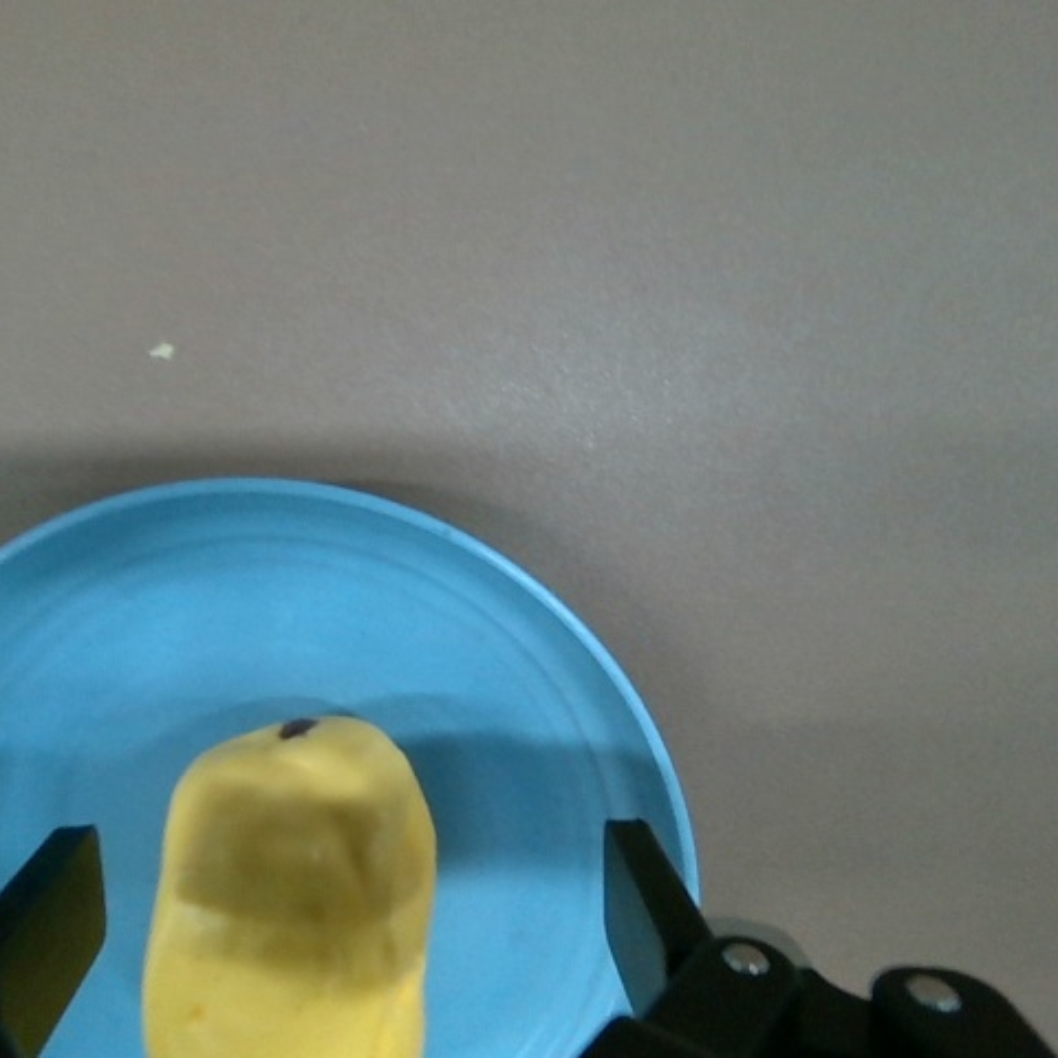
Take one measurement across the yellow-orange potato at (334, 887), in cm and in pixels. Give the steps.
Actual size ≈ 5.6 cm
Edge pixels: (157, 887), (435, 887)
Apparent size = 435 - 157 = 278 px
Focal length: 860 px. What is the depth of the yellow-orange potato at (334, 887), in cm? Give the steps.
Depth = focal length × actual size / apparent size = 860 × 5.6 / 278 = 17.3 cm
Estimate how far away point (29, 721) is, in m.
0.197
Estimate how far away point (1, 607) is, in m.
0.185
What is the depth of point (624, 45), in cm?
19.1
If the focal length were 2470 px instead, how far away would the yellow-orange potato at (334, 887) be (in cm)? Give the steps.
Depth = focal length × actual size / apparent size = 2470 × 5.6 / 278 = 49.8 cm
